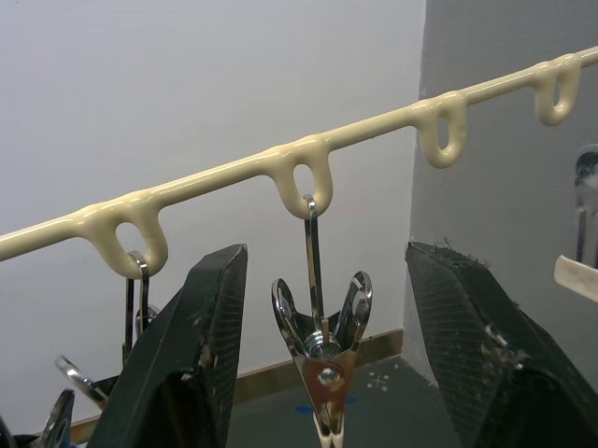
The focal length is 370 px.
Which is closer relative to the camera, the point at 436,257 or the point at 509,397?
the point at 509,397

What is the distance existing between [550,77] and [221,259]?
12.5cm

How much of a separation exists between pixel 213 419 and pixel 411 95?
2.957ft

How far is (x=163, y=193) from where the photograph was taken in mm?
103

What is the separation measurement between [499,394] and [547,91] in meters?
0.114

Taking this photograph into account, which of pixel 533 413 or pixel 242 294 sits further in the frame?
pixel 242 294

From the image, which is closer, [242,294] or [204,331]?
[204,331]

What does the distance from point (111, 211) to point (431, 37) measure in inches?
33.01

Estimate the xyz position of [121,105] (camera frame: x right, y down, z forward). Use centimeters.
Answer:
(-33.0, -21.8, 68.6)

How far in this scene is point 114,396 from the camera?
6.0 centimetres

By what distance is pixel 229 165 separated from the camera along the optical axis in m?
0.100

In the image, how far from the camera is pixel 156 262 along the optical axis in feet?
0.372

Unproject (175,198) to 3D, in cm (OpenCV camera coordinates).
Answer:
(-3.5, -0.7, 10.5)

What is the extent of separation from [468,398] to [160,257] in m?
0.090

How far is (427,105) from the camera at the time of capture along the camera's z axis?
0.128 meters

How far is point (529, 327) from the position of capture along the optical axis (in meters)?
0.063

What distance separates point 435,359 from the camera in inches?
3.29

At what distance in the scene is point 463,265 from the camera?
0.262 ft

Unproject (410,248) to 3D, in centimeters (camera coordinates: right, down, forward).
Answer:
(3.1, 0.8, 10.1)

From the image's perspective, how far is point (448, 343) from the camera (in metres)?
0.076
